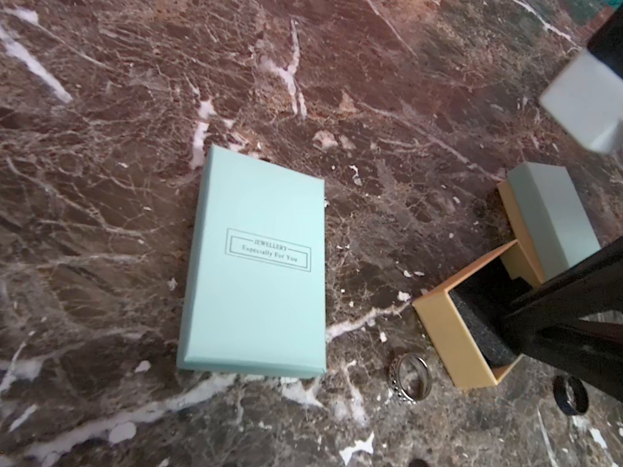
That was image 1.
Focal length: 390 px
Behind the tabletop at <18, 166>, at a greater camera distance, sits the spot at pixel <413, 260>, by 73 millimetres.
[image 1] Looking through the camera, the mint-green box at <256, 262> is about 145 millimetres away.
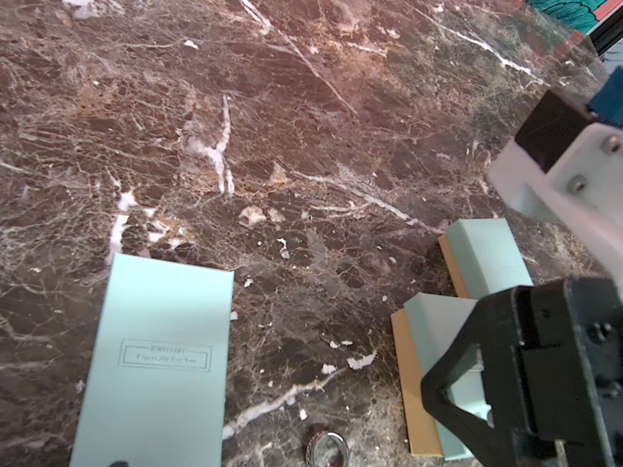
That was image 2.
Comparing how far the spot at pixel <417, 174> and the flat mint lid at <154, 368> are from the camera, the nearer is the flat mint lid at <154, 368>.
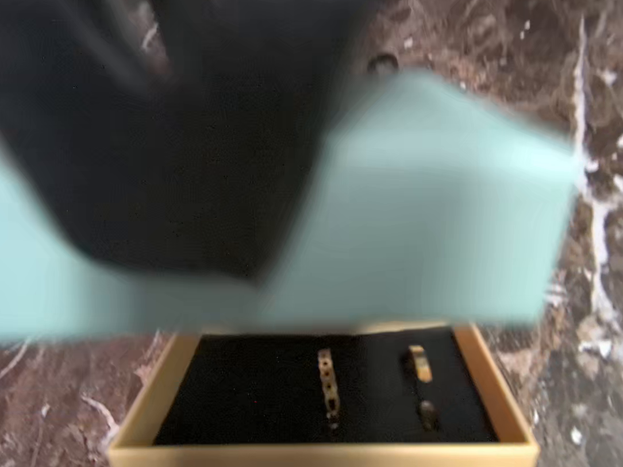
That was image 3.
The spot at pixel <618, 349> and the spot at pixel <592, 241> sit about 51 millimetres from each other.
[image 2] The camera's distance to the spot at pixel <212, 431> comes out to 150 millimetres.
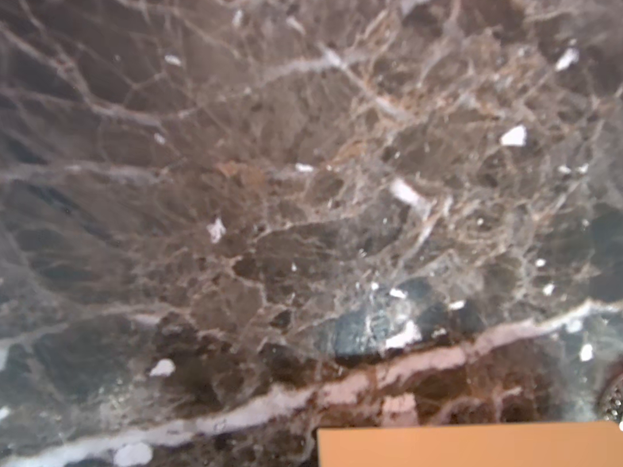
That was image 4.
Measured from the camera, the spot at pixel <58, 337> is 81 millimetres away.
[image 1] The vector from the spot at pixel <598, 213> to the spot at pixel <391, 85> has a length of 231 millimetres.
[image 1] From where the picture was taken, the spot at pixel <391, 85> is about 278 millimetres away.
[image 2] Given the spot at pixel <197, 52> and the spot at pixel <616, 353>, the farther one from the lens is the spot at pixel <197, 52>.
